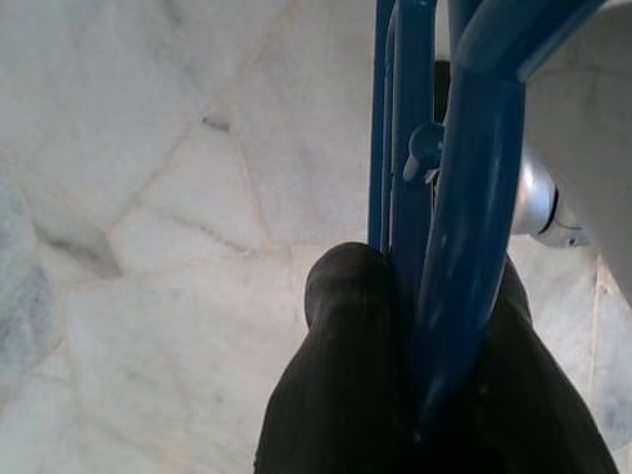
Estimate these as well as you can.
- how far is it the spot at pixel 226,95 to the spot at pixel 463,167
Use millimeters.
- Roughly 586 mm.
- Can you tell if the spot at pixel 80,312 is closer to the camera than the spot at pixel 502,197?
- No.
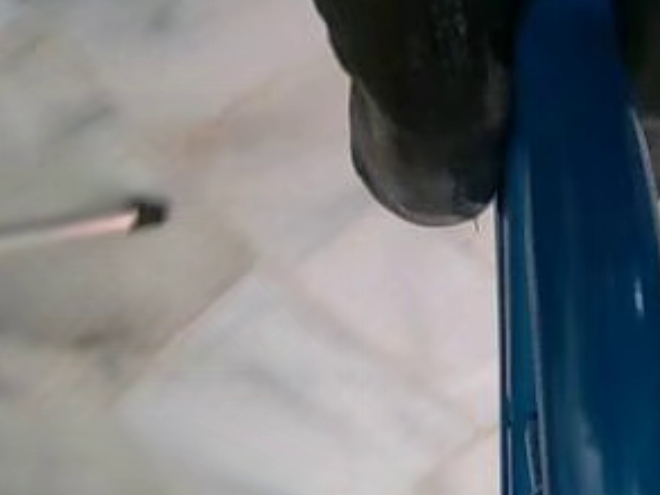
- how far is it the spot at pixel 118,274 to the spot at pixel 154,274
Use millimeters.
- Roughly 37 mm.
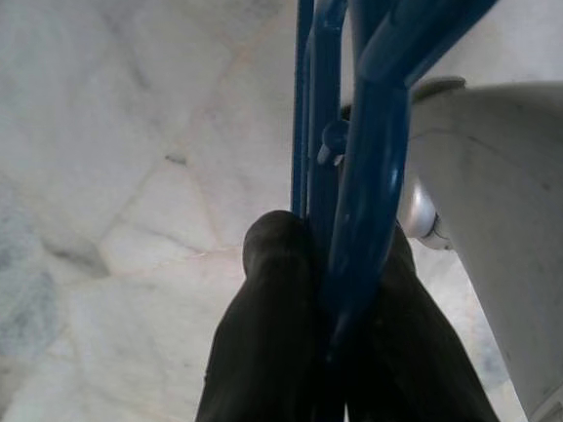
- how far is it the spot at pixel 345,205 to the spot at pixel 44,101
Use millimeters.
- Roughly 708 mm.
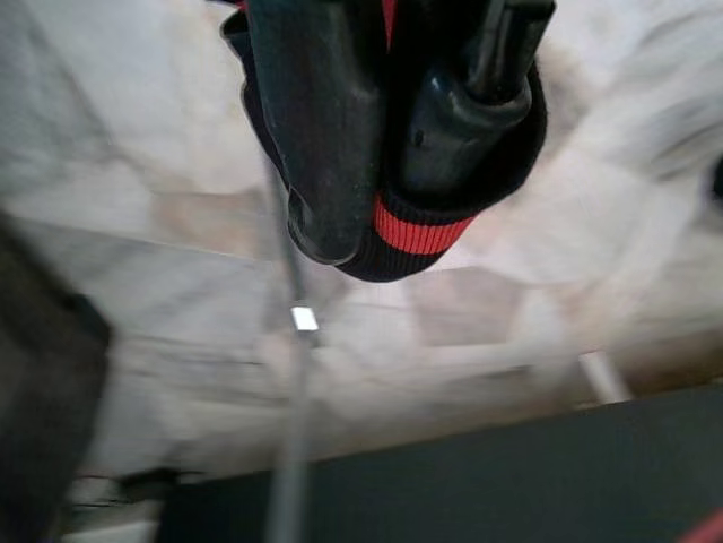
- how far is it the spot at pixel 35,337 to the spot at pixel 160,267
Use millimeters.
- Roughly 257 mm.
